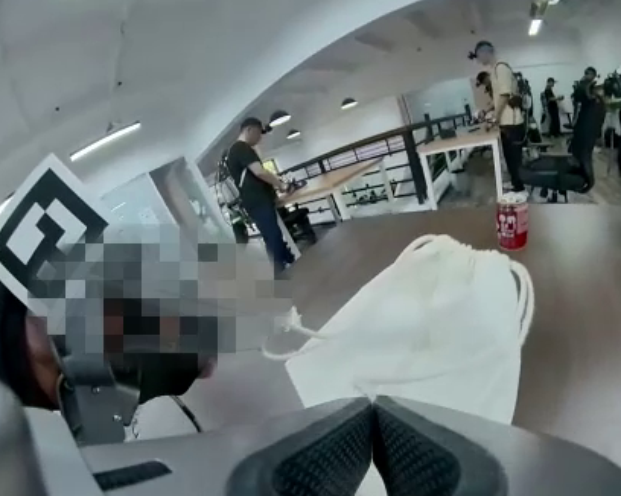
the spot at pixel (195, 111) depth estimate ... 406 cm
the spot at pixel (466, 241) depth estimate ... 37 cm
the spot at pixel (496, 130) depth estimate ... 179 cm
the spot at pixel (551, 367) depth estimate ... 12 cm
the spot at pixel (198, 198) depth estimate ... 525 cm
the spot at pixel (244, 84) depth estimate ... 308 cm
the spot at pixel (250, 400) distance from lens ... 29 cm
measured distance the spot at pixel (551, 367) to the spot at pixel (244, 84) ... 404 cm
